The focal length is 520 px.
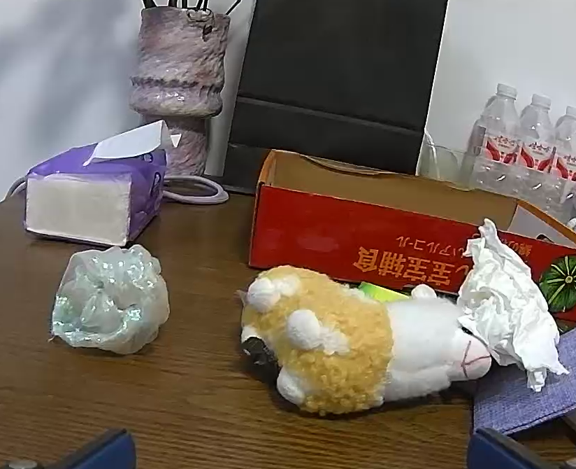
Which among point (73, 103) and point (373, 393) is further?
point (73, 103)

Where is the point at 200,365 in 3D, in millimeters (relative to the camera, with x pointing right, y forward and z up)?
(-50, 286, -73)

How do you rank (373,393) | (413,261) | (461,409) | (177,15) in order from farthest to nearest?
1. (177,15)
2. (413,261)
3. (461,409)
4. (373,393)

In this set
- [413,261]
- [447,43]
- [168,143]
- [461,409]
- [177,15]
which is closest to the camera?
[461,409]

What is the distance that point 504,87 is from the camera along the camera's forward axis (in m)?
0.75

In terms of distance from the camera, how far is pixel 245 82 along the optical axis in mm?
677

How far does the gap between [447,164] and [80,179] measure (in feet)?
1.88

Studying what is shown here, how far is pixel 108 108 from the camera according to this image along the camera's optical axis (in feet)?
2.64

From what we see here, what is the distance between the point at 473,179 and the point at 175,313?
22.88 inches

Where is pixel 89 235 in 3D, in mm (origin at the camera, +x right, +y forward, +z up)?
(-173, 436, 2)

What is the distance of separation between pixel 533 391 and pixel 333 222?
219 millimetres

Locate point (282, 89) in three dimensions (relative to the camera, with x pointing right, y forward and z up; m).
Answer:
(-0.009, 0.682, 0.194)

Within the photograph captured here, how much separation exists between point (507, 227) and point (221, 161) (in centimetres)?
44.2

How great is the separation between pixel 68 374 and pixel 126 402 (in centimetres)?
4.0

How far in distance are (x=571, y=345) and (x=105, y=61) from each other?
776 millimetres

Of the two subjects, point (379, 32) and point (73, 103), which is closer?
point (379, 32)

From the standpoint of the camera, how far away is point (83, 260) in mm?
276

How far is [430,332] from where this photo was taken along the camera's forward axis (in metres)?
0.26

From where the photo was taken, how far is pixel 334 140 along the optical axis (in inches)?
27.50

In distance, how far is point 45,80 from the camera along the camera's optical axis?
2.607 feet

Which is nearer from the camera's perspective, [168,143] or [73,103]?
[168,143]

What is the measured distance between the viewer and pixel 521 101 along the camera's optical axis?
0.78 metres

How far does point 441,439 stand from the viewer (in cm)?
24.9
